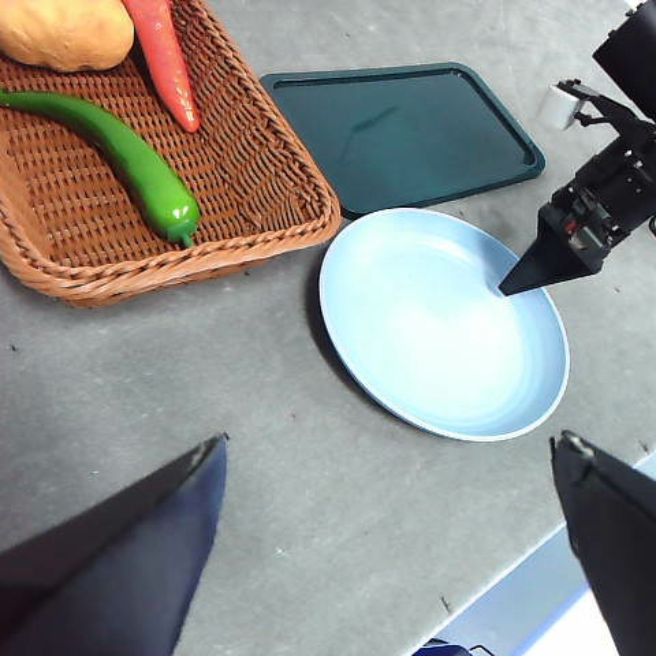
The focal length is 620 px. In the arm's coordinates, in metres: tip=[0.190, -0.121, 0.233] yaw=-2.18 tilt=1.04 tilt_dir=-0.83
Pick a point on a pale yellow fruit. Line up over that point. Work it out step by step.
Pale yellow fruit: pixel (62, 34)
Where the gripper would land: (229, 648)
Error right in the image ≈ -0.170 m
Error up in the image ≈ 0.338 m
Image right, in the arm's axes = (cos(yaw), sin(yaw)) = (cos(-2.18), sin(-2.18)) = (-0.572, -0.820)
Image up, in the arm's axes = (-sin(yaw), cos(yaw)) = (0.820, -0.572)
Move = error right × image right + error up × image up = -0.170 × (-0.572, -0.820) + 0.338 × (0.820, -0.572) = (0.374, -0.054) m
New position = tip + move = (0.190, -0.121) + (0.374, -0.054) = (0.564, -0.175) m
Distance to move = √(0.374² + (-0.054)²) = 0.378 m
Lined up before moving (within 0.02 m)? 0.378 ≥ 0.02, so no
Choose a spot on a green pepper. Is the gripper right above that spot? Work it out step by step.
Green pepper: pixel (168, 205)
Where the gripper would land: (229, 648)
Error right in the image ≈ -0.080 m
Error up in the image ≈ 0.230 m
Image right, in the arm's axes = (cos(yaw), sin(yaw)) = (cos(-2.18), sin(-2.18)) = (-0.572, -0.820)
Image up, in the arm's axes = (-sin(yaw), cos(yaw)) = (0.820, -0.572)
Move = error right × image right + error up × image up = -0.080 × (-0.572, -0.820) + 0.230 × (0.820, -0.572) = (0.234, -0.066) m
New position = tip + move = (0.190, -0.121) + (0.234, -0.066) = (0.424, -0.187) m
Distance to move = √(0.234² + (-0.066)²) = 0.243 m
Lined up (within 0.02 m)? 0.243 ≥ 0.02, so no
